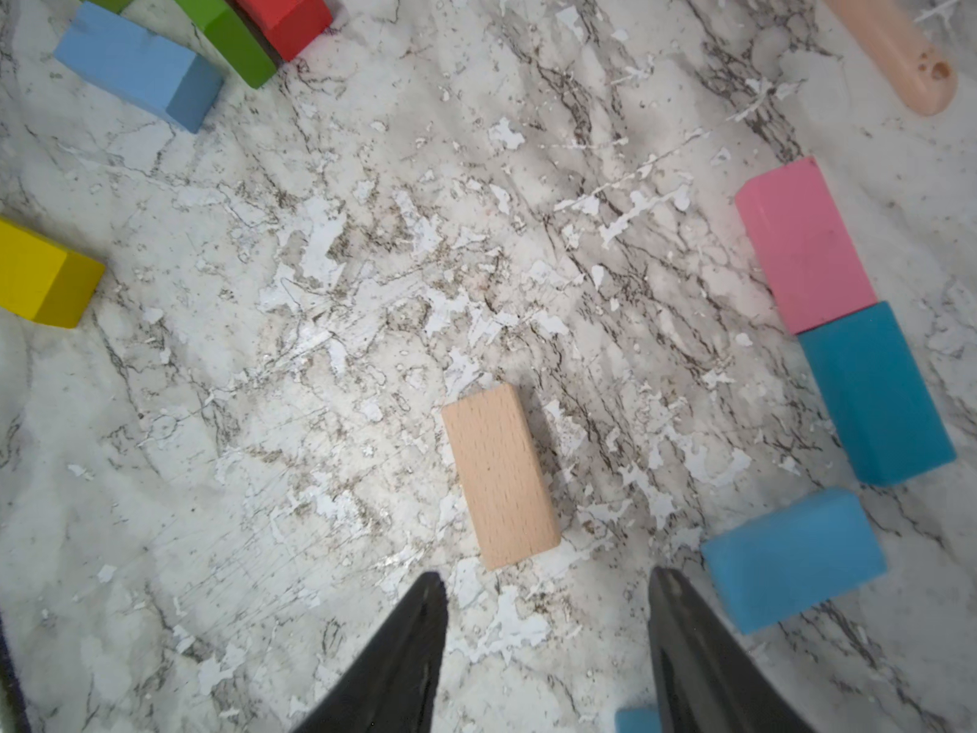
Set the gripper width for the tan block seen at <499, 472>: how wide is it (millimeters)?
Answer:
roughly 30 mm
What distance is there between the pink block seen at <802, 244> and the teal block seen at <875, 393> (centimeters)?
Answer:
roughly 5.9 cm
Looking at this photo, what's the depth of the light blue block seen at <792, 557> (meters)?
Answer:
roughly 0.148 m
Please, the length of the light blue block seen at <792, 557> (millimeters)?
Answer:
roughly 59 mm
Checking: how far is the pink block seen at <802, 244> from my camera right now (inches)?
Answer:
roughly 6.3 in
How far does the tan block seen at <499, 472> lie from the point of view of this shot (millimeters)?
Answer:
roughly 153 mm
